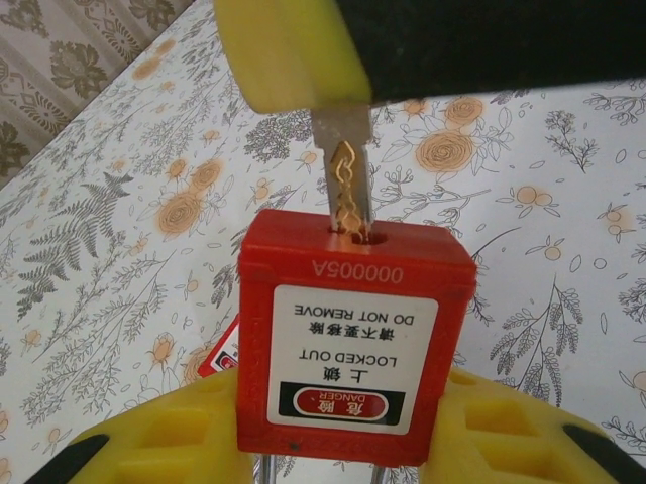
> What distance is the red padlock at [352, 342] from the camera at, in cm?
6.6 centimetres.
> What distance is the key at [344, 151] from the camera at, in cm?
6.4 centimetres.
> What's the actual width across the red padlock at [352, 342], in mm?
37 millimetres.
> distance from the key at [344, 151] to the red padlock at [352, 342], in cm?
3.2 centimetres.
